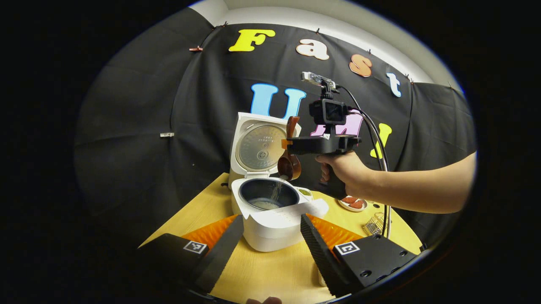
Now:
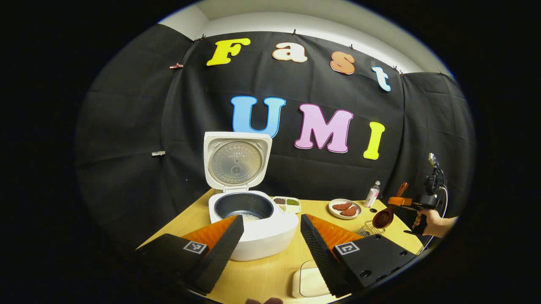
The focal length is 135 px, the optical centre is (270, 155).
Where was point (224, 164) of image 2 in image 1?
[252, 147]
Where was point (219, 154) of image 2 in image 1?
[250, 137]
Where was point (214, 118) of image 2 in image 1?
[231, 102]
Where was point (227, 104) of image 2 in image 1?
[247, 90]
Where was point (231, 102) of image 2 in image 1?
[251, 88]
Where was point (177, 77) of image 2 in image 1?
[195, 59]
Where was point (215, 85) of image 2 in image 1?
[236, 71]
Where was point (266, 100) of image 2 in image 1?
[287, 91]
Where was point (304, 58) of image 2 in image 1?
[326, 56]
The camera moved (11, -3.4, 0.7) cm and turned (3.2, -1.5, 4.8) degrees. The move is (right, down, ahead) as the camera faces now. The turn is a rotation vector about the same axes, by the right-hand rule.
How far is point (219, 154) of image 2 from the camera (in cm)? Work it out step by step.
Match in image 1: (250, 137)
Lens distortion: small
With the camera's turn undone = (250, 137) rotated by (-3.2, 1.5, -4.8) degrees = (253, 146)
Shift in x = 253 - 219 = 34 px
Pixels from centre = 253 - 270 = -17 px
Depth = (focal length · move right - pixels from centre · move ahead) / shift = (135 · 11 - (-17) · 0.7) / 34 = (1485 - (-11.9)) / 34 = 1496.9 / 34 = 44.0 cm
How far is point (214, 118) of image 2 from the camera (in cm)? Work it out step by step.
Match in image 1: (231, 102)
Lens distortion: too large to triangulate
Depth by eye ≈ 75.5 cm
